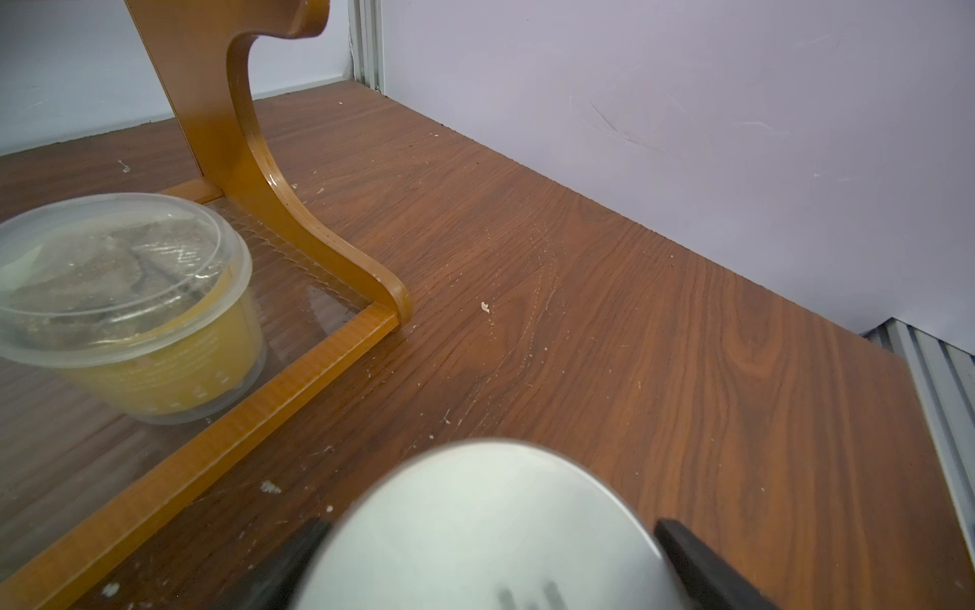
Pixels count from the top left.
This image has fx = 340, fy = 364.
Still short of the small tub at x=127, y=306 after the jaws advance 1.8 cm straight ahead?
Yes.
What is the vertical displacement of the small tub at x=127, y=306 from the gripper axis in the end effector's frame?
Up 4.3 cm.
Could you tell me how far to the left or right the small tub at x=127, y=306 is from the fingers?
Left 12.3 cm.
